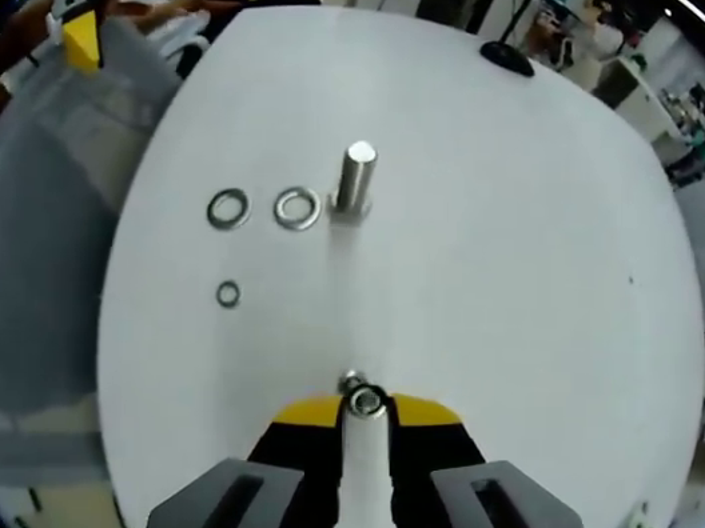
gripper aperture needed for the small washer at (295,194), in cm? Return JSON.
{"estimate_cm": 3.6}
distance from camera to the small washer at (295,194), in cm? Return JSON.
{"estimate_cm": 21.0}
